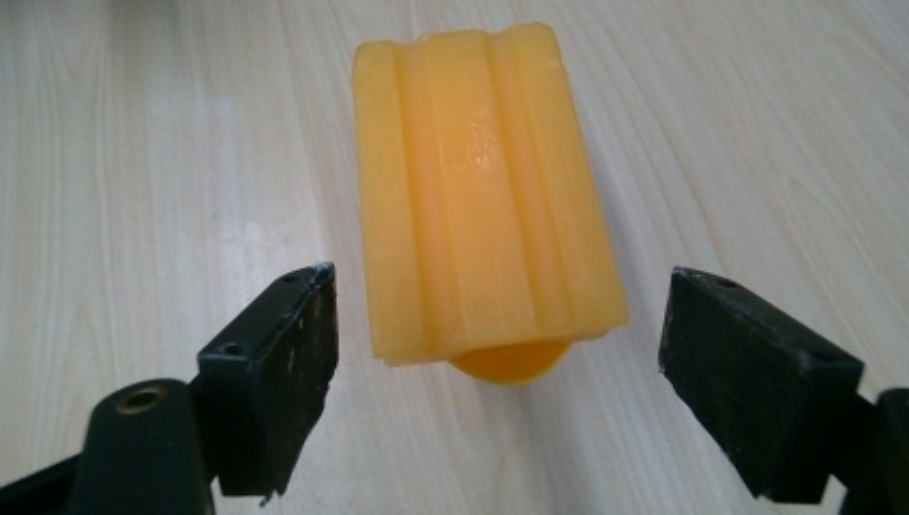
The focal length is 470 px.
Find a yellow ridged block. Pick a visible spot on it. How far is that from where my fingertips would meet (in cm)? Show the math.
Where the fingertips would meet: pixel (490, 284), depth: about 11.2 cm
Yellow ridged block: pixel (494, 286), depth: about 13.1 cm
Forward = object depth - fingertip depth = 13.1 - 11.2 = 1.9 cm
Right of the fingertips: about 0.2 cm
Down from the fingertips: about 0.2 cm
Straight-line distance = sqrt(forward^2 + right^2 + down^2) = sqrt(1.9^2 + 0.2^2 + 0.2^2) = 1.9 cm
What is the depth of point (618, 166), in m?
0.239
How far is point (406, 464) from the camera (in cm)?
19.5
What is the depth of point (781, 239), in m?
0.224
